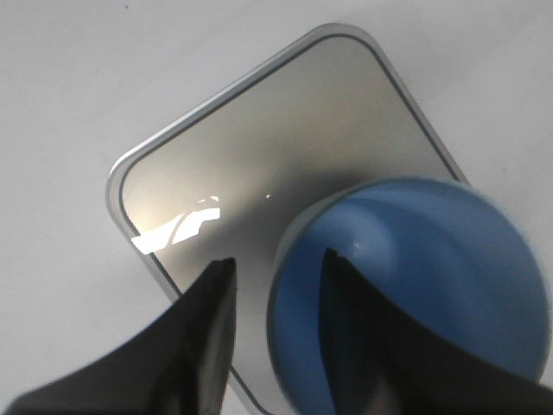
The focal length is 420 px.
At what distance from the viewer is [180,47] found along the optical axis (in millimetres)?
220

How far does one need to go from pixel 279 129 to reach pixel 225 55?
58mm

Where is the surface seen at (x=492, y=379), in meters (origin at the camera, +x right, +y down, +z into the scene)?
(0.033, 0.029, 0.065)

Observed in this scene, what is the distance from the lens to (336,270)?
110 millimetres

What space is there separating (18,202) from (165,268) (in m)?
0.09

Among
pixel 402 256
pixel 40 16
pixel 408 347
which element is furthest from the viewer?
pixel 40 16

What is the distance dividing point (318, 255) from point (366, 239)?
0.02 meters

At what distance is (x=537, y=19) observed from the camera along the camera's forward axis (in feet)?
0.76

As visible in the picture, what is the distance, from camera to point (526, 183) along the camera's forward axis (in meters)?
0.23

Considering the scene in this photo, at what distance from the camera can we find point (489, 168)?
0.752ft

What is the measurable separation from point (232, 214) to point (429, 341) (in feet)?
0.41

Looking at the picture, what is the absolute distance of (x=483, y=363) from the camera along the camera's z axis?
0.07 m

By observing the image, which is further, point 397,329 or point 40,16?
point 40,16

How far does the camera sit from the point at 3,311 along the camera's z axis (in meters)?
0.22

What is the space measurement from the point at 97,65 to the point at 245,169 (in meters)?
0.10

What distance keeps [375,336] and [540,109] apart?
210 millimetres

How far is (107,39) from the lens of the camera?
0.22 m

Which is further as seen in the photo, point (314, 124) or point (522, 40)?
point (522, 40)

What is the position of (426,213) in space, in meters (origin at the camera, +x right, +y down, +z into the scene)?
(0.054, 0.009, 0.153)

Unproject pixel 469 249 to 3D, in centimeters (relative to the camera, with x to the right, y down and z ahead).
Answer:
(6.3, 2.0, 14.1)

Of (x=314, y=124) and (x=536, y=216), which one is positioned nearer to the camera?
(x=314, y=124)

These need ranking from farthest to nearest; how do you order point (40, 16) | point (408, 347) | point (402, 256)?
point (40, 16) > point (402, 256) > point (408, 347)

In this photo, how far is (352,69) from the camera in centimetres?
19.3
